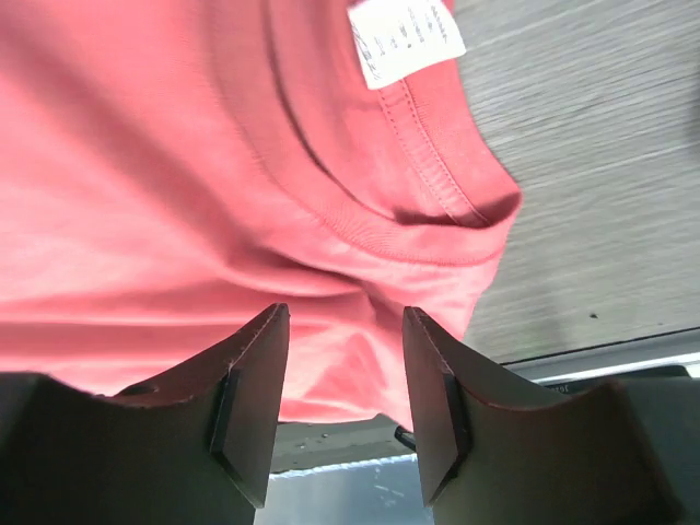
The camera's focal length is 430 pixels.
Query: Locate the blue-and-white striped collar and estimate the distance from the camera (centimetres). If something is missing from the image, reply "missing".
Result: missing
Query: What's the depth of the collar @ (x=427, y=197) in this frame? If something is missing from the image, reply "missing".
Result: 18.6 cm
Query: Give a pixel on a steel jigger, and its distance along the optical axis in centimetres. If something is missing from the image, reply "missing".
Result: missing
